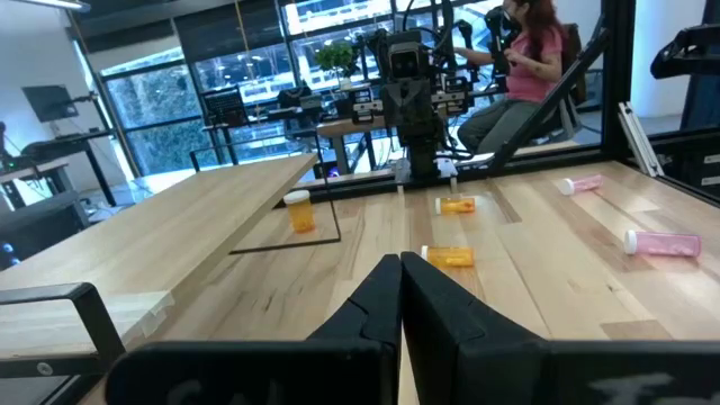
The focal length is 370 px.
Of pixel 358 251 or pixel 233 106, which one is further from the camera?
pixel 233 106

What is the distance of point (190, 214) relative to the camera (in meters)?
0.347

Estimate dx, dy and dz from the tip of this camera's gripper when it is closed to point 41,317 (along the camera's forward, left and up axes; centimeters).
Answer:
(9.6, 19.4, -4.5)

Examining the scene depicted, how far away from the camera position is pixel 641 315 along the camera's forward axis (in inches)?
12.71

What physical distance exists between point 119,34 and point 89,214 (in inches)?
86.59

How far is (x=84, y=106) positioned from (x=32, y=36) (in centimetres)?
78.0

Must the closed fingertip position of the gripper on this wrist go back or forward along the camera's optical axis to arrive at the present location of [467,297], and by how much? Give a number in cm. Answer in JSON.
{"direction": "back", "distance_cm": 3.5}

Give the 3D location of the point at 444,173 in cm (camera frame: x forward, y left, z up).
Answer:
(74.3, -16.5, 6.6)

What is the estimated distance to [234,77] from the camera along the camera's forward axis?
4.288 m

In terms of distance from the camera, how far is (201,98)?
423.9 cm

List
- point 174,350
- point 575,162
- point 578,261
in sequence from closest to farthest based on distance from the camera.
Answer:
1. point 174,350
2. point 578,261
3. point 575,162

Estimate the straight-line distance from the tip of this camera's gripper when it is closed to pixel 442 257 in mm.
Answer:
359

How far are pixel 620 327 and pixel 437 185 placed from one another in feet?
1.517

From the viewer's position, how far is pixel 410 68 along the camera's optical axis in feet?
1.891

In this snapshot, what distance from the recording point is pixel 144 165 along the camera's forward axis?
4.574m

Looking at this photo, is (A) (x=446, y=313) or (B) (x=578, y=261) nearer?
(A) (x=446, y=313)

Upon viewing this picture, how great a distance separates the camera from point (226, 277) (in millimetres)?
540

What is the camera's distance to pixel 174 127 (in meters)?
4.461

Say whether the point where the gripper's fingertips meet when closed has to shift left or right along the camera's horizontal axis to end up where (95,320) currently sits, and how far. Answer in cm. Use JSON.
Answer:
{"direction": "left", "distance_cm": 13.0}

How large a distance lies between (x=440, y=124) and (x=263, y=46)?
4121 millimetres

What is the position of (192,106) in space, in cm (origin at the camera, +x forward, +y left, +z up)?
(441.5, 208.4, 121.8)

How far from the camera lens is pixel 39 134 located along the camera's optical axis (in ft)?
11.541

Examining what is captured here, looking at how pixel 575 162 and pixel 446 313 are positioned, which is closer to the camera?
pixel 446 313

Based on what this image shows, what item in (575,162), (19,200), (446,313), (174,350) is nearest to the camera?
(174,350)

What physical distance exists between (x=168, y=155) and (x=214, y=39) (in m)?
1.527

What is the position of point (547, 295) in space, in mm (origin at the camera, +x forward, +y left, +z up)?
(372, -188, -92)

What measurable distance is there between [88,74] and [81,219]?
2.207 metres
